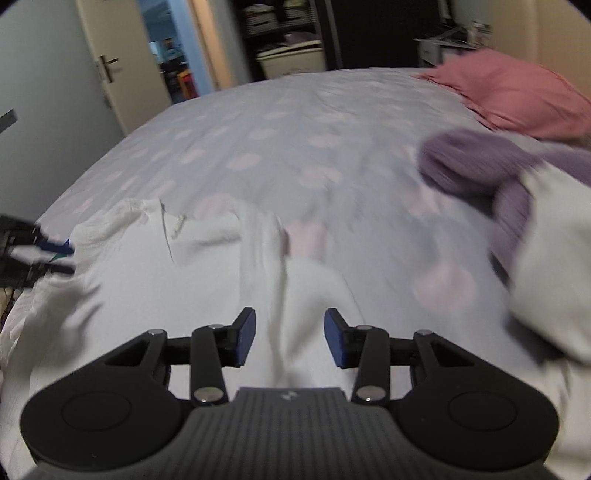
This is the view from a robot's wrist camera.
In the depth comparison of the door at pixel (107, 70) and the bed at pixel (296, 129), the closer one is the bed.
The distance from the camera to pixel (394, 160) comes out to 14.7 inches.
In this image, the depth of pixel (469, 214) is roughly 10.3 inches.
The z-distance from the camera to the purple garment at pixel (477, 166) is 8.9 inches.
The camera depth at pixel (522, 222) is 6.4 inches.
Measured point to point, the purple garment at pixel (477, 166) and the bed at pixel (296, 129) are 15.6 inches apart.
